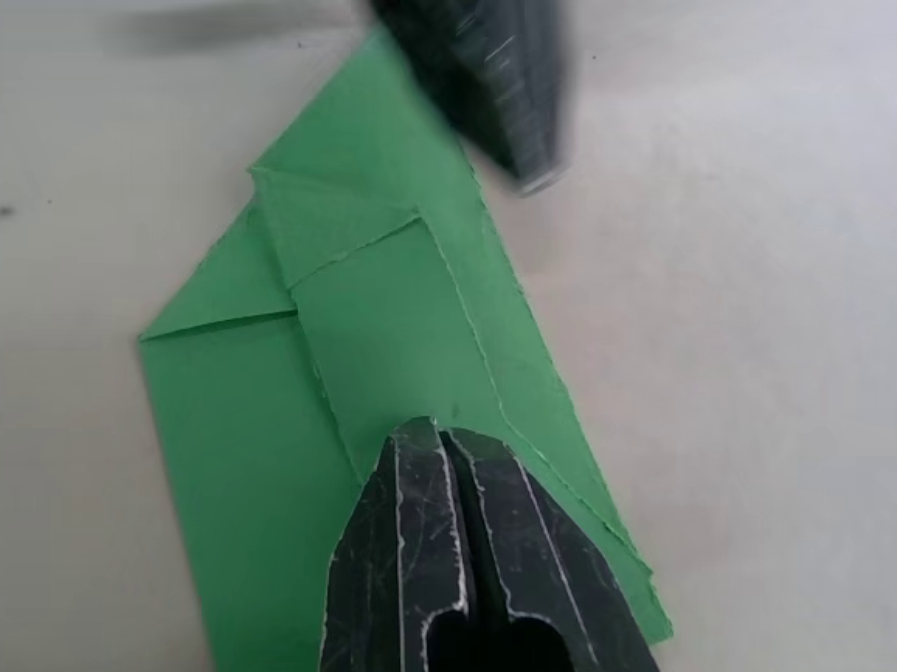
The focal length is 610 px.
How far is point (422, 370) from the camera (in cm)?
11.2
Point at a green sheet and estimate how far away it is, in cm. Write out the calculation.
Location: (357, 306)
Edges: (175, 491), (537, 329)
Size in the image = √((537 - 175)² + (491 - 329)²) = 397 px
Real size ≈ 7.2 cm
Depth = focal length × real size / size in the image = 610 × 7.2 / 397 = 11.1 cm
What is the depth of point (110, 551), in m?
0.09
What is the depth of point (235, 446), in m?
0.10
